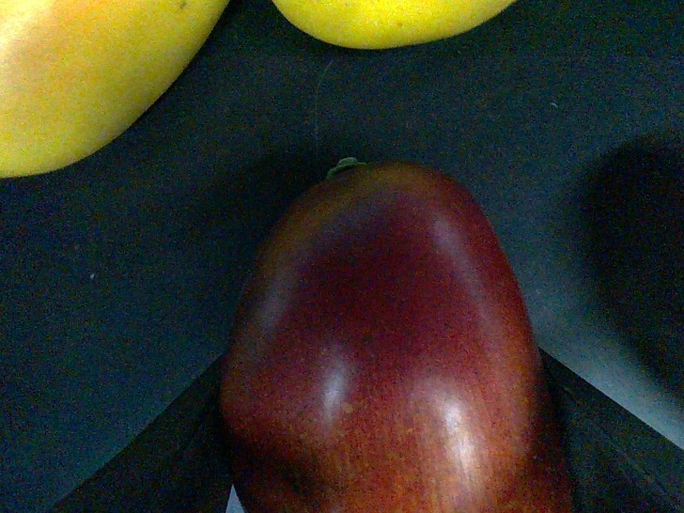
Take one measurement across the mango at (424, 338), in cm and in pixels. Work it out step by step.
Real size: about 5.6 cm
Opposite edges: (231, 338), (533, 338)
Size in pixels = 533 - 231 = 302 px
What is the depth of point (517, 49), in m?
0.120
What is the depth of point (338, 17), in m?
0.100
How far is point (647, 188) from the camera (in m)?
0.112
